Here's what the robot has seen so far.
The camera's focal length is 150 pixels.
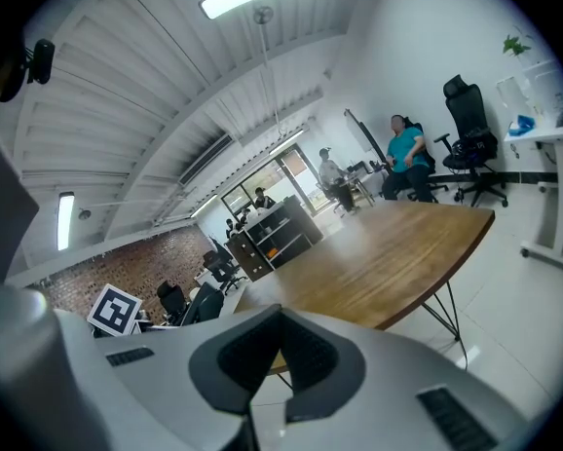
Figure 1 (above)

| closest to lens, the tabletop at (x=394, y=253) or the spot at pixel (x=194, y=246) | the tabletop at (x=394, y=253) |
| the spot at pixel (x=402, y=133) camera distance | 5 feet |
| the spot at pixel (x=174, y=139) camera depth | 6 feet |
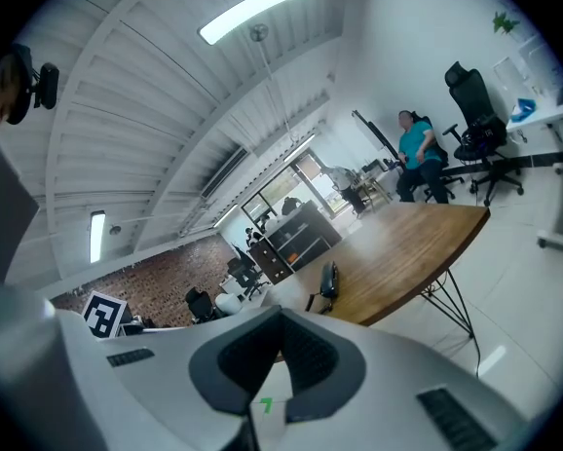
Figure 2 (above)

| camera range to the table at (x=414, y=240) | 1 foot |
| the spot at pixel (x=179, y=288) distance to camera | 9 feet |
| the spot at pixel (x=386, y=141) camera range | 6 feet |
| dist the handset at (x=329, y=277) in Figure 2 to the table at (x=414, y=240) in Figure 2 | 1 foot |
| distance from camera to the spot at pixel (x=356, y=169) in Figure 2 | 14 feet |
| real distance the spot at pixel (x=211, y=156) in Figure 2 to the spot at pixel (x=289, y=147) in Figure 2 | 9 feet |
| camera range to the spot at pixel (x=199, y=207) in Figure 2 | 11 feet |
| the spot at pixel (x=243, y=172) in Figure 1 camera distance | 14 feet |
